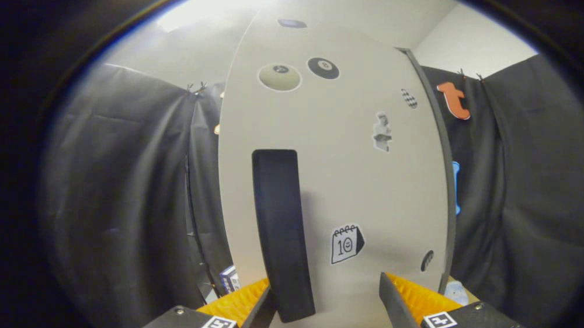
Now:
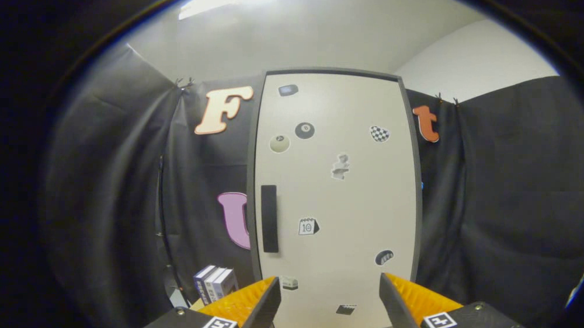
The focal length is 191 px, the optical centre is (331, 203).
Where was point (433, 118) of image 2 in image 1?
[460, 94]
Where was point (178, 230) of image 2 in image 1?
[209, 229]
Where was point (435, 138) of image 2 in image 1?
[466, 115]
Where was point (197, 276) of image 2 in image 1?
[223, 274]
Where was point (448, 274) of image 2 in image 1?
[488, 264]
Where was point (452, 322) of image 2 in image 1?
on the gripper
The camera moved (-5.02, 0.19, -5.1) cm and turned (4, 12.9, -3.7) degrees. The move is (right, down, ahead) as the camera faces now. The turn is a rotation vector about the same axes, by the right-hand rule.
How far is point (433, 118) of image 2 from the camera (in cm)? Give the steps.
In image 1: (460, 94)
Lens distortion: too large to triangulate
Depth by eye ≈ 99.7 cm
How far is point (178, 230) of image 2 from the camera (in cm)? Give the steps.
In image 1: (209, 229)
Lens distortion: too large to triangulate
Depth by eye ≈ 69.7 cm
